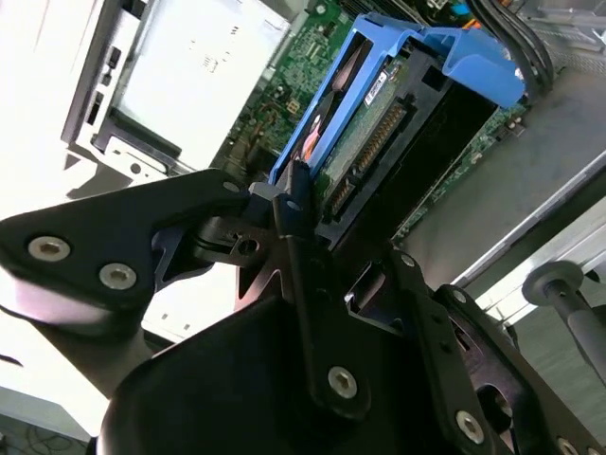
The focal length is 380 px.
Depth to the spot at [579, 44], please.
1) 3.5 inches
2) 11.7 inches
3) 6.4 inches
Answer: 2
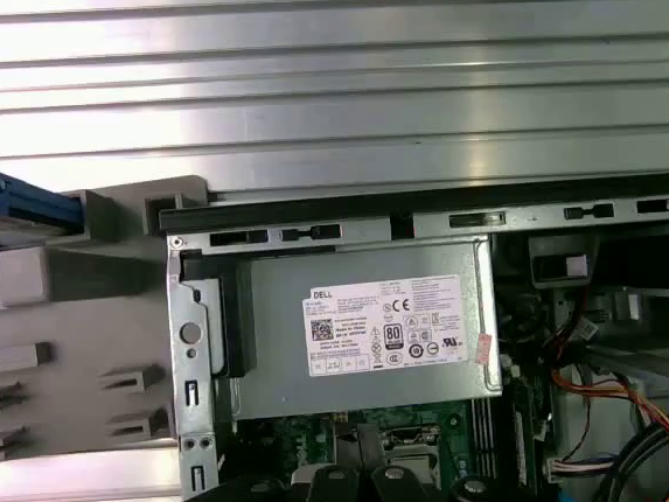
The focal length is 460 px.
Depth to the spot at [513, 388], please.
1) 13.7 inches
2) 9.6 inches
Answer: 1
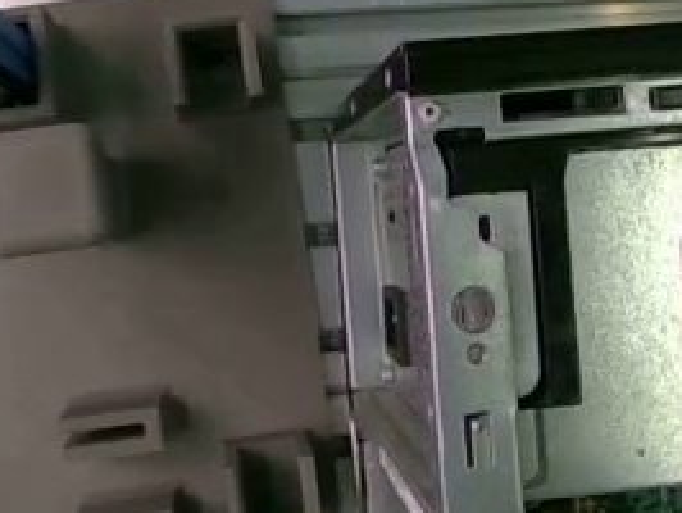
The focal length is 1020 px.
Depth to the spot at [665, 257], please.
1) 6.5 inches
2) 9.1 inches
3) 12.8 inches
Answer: 2
